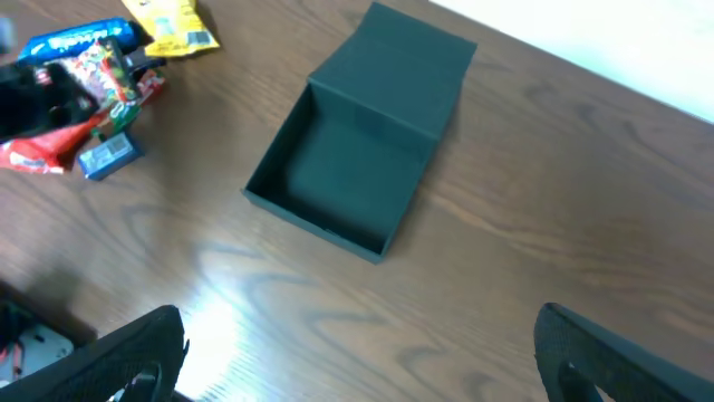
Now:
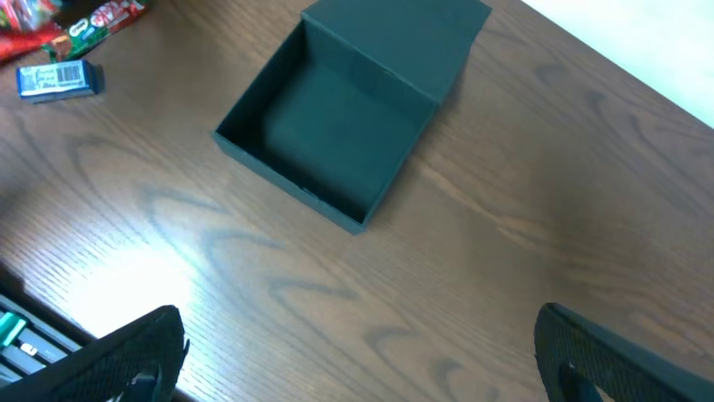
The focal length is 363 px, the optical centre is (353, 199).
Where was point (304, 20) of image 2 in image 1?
[310, 84]
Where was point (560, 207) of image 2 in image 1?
[568, 216]
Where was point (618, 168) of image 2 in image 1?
[620, 172]
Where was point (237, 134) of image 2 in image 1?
[263, 188]
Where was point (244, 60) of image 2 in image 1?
[263, 122]
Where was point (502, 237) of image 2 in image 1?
[516, 251]
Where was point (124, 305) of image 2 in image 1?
hidden
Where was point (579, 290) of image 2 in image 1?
[599, 294]
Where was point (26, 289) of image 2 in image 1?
hidden
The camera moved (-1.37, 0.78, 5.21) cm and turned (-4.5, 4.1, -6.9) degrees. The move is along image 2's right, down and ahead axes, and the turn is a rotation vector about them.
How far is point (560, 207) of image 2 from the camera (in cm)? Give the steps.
Match in image 1: (568, 216)
Lens distortion: small
Without the rotation = (568, 216) rotated by (4.5, -4.1, 6.9) degrees = (532, 211)
Shift in x = 532 - 560 = -28 px
Pixels from centre = 532 - 353 = 179 px
Depth = (focal length × move right - pixels from centre × move ahead) / shift = (363 × (-1.37) - 179 × 5.21) / (-28) = (-497.31 - 932.59) / (-28) = -1429.9 / (-28) = 51.1 cm
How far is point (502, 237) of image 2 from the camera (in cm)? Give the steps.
Match in image 1: (516, 251)
Lens distortion: small
Without the rotation = (516, 251) rotated by (4.5, -4.1, 6.9) degrees = (479, 238)
Shift in x = 479 - 502 = -23 px
Pixels from centre = 479 - 353 = 126 px
Depth = (focal length × move right - pixels from centre × move ahead) / shift = (363 × (-1.37) - 126 × 5.21) / (-23) = (-497.31 - 656.46) / (-23) = -1153.77 / (-23) = 50.2 cm
